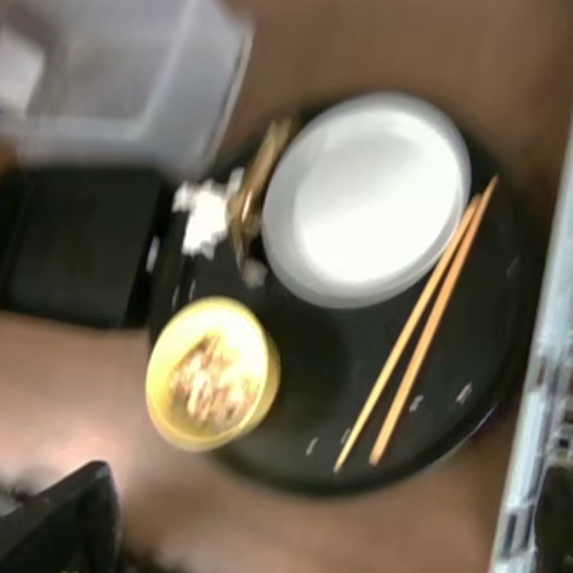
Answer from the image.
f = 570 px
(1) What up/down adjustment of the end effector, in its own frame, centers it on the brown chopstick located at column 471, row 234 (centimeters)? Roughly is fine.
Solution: 8 centimeters down
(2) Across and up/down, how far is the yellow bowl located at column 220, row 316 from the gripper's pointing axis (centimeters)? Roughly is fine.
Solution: 9 centimeters to the left, then 16 centimeters down
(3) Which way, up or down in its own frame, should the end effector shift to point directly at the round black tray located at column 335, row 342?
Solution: down
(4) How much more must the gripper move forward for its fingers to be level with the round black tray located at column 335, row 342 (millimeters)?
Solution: 351 millimeters
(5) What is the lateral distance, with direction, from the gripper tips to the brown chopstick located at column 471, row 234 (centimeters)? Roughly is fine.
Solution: 12 centimeters to the right
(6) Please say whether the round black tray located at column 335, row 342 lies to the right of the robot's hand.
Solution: yes
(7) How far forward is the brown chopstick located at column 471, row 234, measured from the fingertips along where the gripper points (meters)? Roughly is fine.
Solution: 0.36 meters
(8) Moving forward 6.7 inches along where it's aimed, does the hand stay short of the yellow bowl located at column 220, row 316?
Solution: yes
